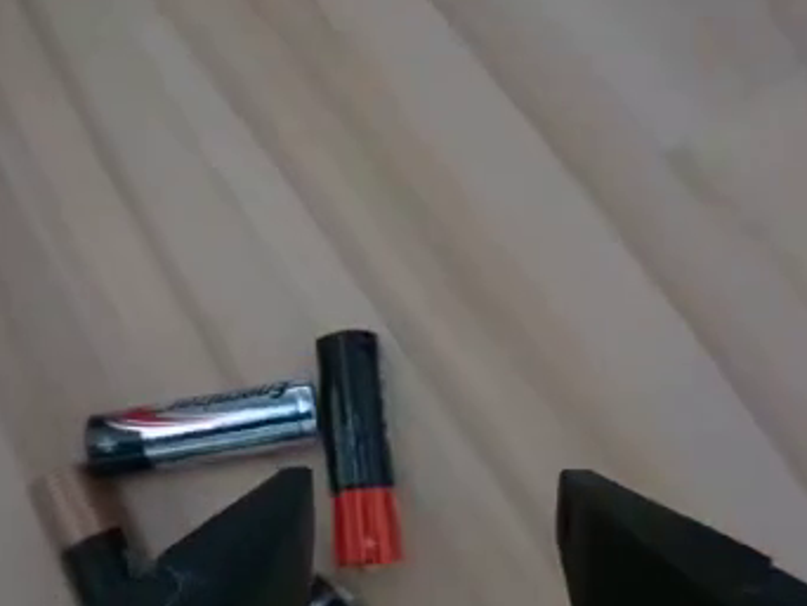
Q1. What is the lateral distance, with direction, from the gripper tips to the dark cylindrical battery seen at (362, 475)? No need to be exact.
A1. left: 1 centimeter

Q2. After going 2.6 centimeters forward, am I still short of the dark cylindrical battery seen at (362, 475)?
a. Yes
b. No
A2. a

